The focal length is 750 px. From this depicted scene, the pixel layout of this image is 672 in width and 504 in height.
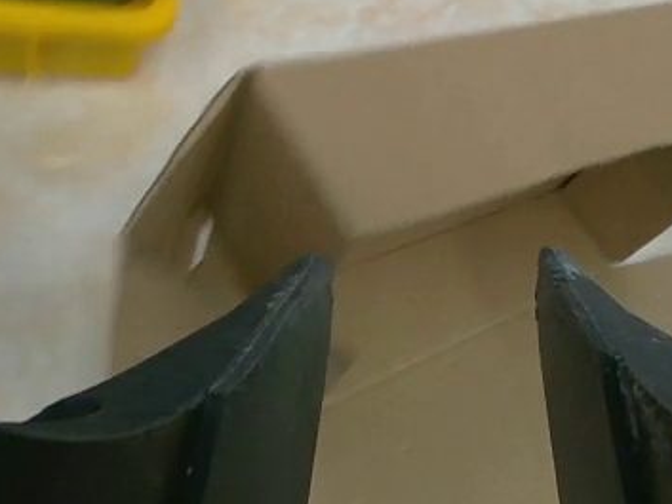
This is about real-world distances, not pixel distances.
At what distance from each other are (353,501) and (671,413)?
295 millimetres

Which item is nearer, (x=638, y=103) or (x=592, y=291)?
(x=592, y=291)

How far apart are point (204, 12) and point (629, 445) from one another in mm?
409

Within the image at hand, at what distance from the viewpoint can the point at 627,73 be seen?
0.250m

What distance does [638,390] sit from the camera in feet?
0.255

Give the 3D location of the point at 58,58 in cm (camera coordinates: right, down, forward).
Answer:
(-13.3, -9.4, 36.8)

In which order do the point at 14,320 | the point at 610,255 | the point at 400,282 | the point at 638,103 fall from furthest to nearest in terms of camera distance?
the point at 610,255 → the point at 400,282 → the point at 14,320 → the point at 638,103

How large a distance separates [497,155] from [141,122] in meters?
0.235

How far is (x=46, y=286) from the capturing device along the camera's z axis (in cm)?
34.7

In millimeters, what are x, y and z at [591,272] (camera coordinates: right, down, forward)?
(155, 13, 441)

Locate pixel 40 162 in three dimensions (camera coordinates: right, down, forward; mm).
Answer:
(-139, -43, 370)

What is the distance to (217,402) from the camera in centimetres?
8.0

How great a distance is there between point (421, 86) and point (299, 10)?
0.267m

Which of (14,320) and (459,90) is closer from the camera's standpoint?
(459,90)

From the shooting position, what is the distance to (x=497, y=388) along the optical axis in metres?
0.390

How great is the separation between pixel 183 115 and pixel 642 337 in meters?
0.343

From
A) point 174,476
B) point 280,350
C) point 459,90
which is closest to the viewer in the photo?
point 174,476

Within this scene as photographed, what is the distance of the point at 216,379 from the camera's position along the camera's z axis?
87mm

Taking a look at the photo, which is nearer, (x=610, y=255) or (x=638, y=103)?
(x=638, y=103)

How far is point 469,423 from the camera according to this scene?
37.8cm

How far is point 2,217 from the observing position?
0.353 metres

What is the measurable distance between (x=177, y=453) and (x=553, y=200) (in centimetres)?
42.0

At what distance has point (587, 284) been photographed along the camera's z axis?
119 millimetres
